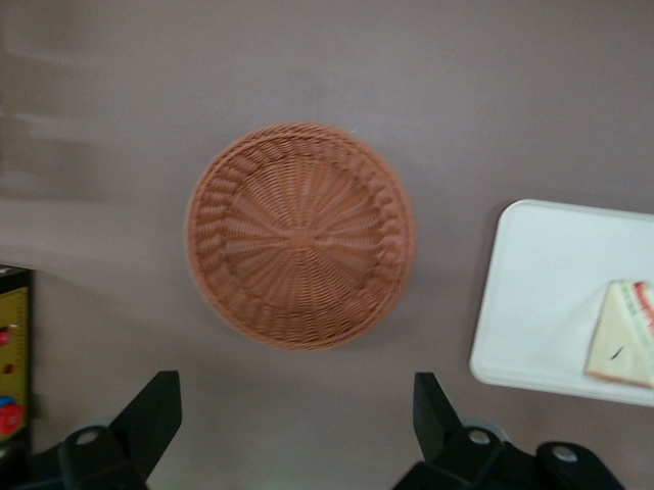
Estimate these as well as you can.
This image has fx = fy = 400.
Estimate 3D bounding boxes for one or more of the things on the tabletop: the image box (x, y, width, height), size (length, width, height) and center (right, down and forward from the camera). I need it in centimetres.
1. brown wicker basket: [187, 124, 228, 226]; [28.2, 28.1, 5.9]; [-3.4, -0.8, 52.8] cm

